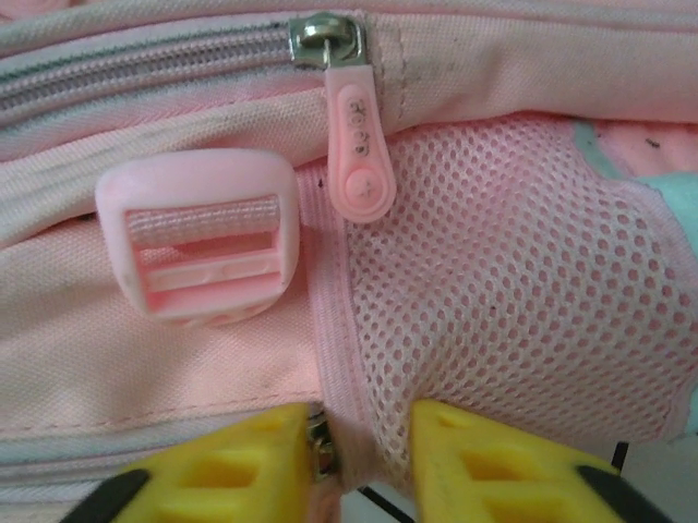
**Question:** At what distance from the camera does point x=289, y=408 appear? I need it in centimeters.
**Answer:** Point x=289, y=408 sits about 8.5 centimeters away.

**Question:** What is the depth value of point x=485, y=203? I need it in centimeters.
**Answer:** 10.1 centimeters.

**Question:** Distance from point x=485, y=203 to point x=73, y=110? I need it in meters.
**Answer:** 0.090 meters or so.

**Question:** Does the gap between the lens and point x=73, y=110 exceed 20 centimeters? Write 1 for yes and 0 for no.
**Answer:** 0

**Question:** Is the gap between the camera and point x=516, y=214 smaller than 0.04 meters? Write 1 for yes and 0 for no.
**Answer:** 0

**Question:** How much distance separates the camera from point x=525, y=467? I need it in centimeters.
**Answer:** About 6.8 centimeters.

